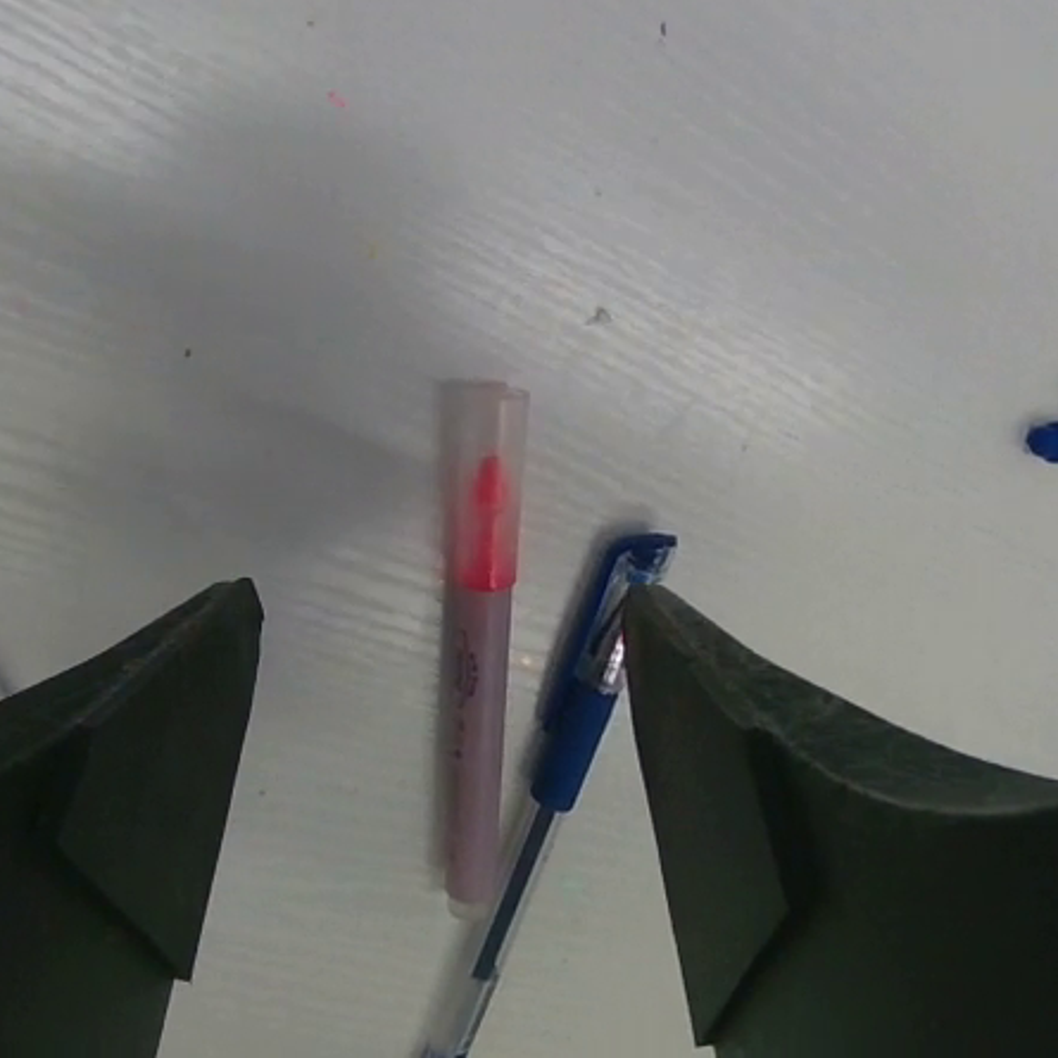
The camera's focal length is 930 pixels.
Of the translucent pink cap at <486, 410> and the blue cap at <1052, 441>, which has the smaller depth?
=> the translucent pink cap
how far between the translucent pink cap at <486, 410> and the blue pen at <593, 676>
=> approximately 6 centimetres
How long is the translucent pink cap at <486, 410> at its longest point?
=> approximately 4 centimetres
